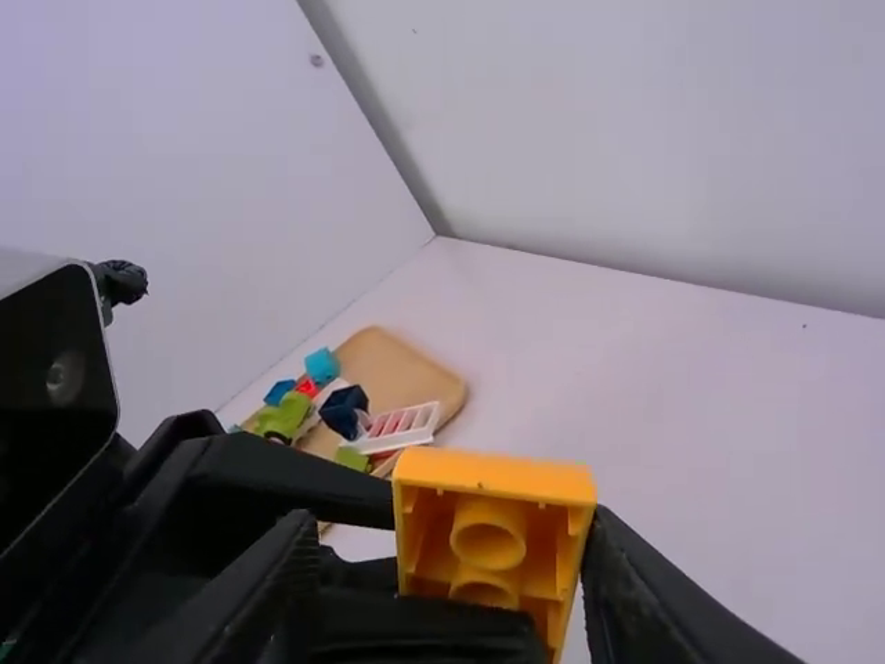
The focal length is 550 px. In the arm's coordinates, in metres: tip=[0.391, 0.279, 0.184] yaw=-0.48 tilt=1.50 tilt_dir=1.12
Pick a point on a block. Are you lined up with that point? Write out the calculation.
Block: at (495, 519)
Where the gripper would land if lowered straight down: (448, 537)
Offset right in the image: about 0.011 m
Offset up in the image: about -0.003 m
Image right, in the arm's axes = (cos(yaw), sin(yaw)) = (cos(-0.48), sin(-0.48)) = (0.887, -0.462)
Image up, in the arm's axes = (-sin(yaw), cos(yaw)) = (0.462, 0.887)
Move = offset right * image right + offset up * image up = 0.011 * (0.887, -0.462) + (-0.003) * (0.462, 0.887) = (0.008, -0.008) m
Target = tip + move = (0.391, 0.279) + (0.008, -0.008) = (0.399, 0.271) m
Distance to move = sqrt(0.008^2 + (-0.008)^2) = 0.011 m
Lined up (within 0.02 m)? 0.011 < 0.02, so yes
